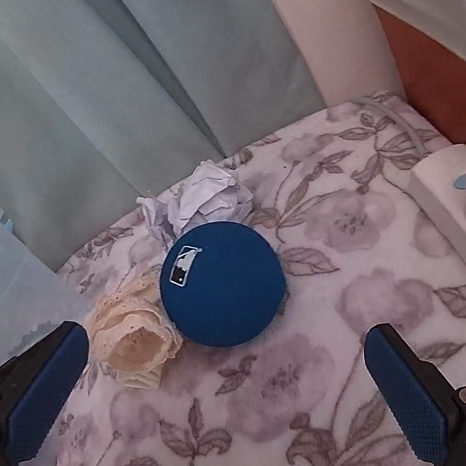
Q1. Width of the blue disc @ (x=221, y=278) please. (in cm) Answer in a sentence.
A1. The blue disc @ (x=221, y=278) has a width of 7.3 cm.

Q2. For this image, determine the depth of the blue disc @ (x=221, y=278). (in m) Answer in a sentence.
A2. In this image, the depth of the blue disc @ (x=221, y=278) is roughly 0.179 m.

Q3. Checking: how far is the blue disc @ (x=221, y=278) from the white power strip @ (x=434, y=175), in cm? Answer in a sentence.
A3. The 3D distance between the blue disc @ (x=221, y=278) and the white power strip @ (x=434, y=175) comes to 14.6 cm.

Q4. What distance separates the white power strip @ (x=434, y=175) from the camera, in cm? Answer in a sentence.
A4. The white power strip @ (x=434, y=175) has a depth from the camera of 17.5 cm.

